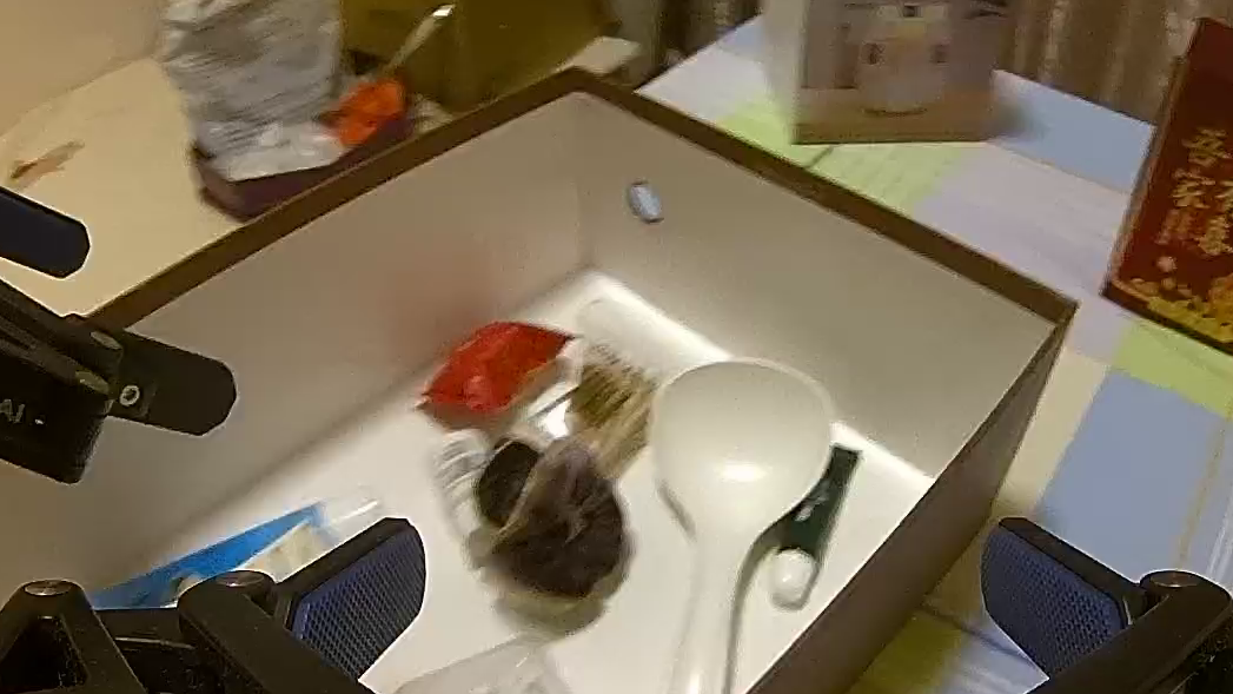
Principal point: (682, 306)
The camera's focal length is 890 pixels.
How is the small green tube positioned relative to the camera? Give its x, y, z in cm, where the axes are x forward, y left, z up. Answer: 34.0, -4.9, -8.1
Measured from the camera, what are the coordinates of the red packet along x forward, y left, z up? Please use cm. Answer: 37.9, 8.4, -2.1
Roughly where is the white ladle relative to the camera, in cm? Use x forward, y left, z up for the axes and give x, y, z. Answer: 36.0, -2.0, -5.1
